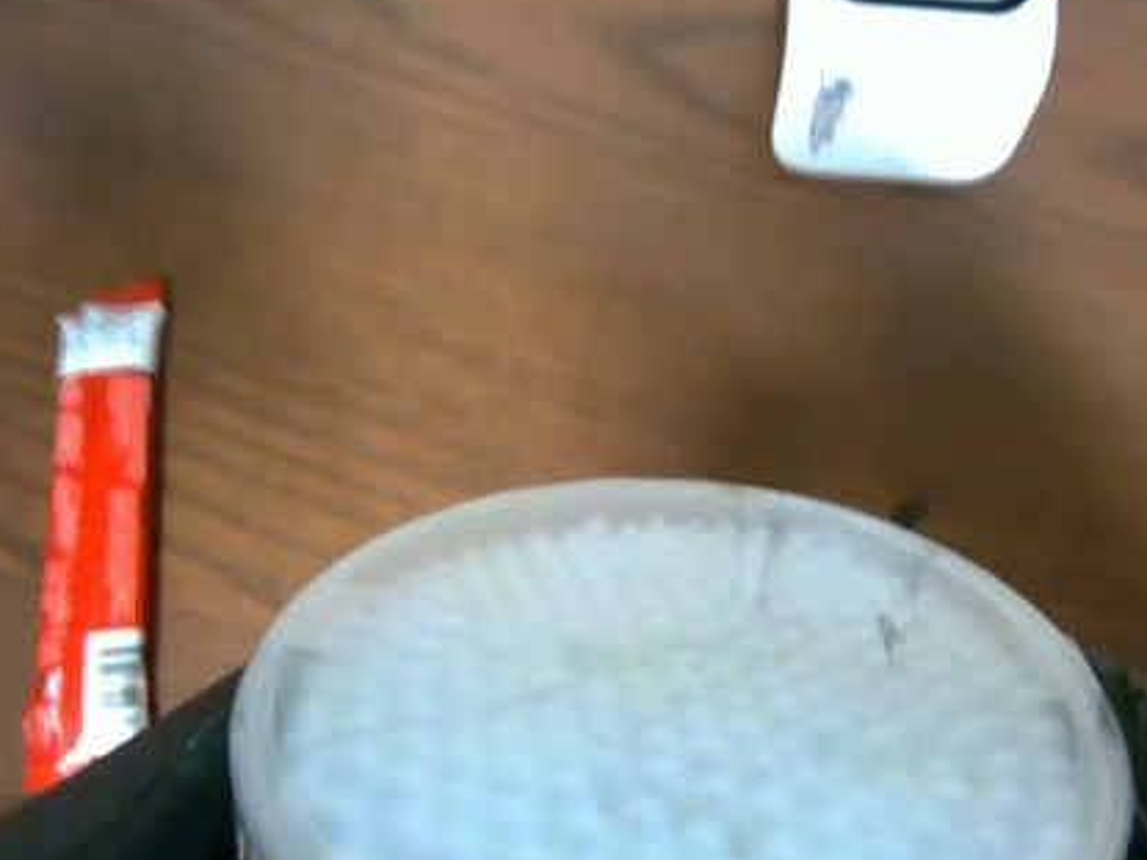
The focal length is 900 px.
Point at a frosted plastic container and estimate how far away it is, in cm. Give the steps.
Pixel: (634, 692)
Edges: (239, 694), (1101, 694)
Span in the image = 1101 - 239 = 862 px
True span ≈ 7.9 cm
Distance from the camera = focal length · true span / span in the image = 900 · 7.9 / 862 = 8.2 cm
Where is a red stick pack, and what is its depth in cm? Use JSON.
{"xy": [87, 706], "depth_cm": 24.9}
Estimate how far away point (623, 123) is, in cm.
34.2
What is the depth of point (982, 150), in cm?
32.0
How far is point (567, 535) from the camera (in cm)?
9.0
